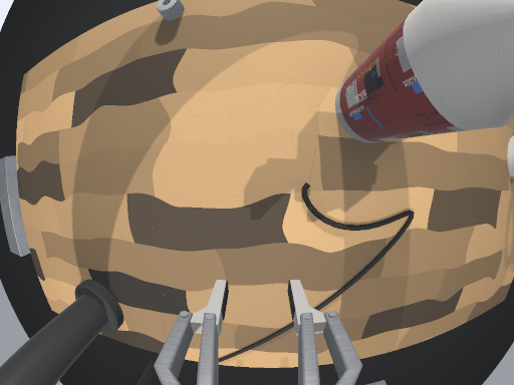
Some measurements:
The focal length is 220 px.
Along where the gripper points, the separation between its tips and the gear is 9.5 centimetres.
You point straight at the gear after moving 9.4 centimetres to the left and 24.6 centimetres up.
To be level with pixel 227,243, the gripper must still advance 6.9 centimetres.
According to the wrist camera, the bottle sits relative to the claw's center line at 13.4 centimetres up.
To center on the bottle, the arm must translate right.
